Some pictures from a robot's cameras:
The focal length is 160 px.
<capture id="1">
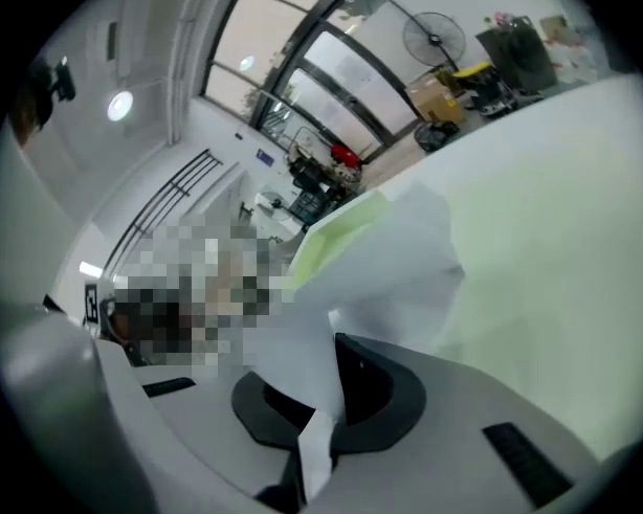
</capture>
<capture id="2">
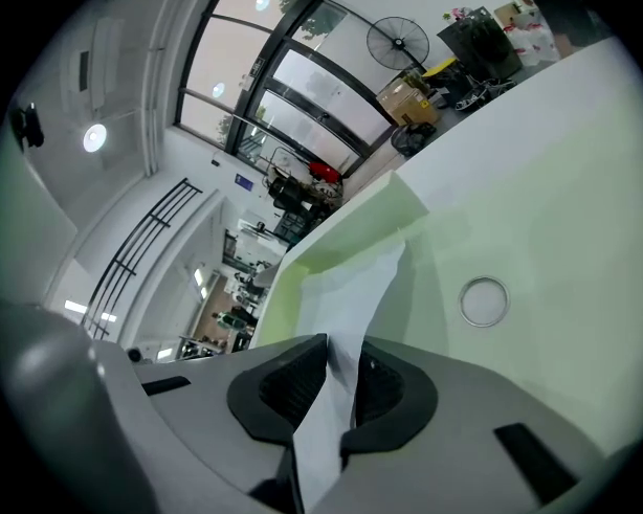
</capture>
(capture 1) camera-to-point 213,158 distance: 12 feet
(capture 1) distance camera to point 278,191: 13 feet
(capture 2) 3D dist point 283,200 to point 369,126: 7 feet
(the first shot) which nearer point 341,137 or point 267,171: point 341,137
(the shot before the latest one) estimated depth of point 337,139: 9 feet
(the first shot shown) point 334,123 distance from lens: 8 feet
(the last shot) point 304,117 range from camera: 8 feet
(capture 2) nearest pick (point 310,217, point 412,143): point 412,143
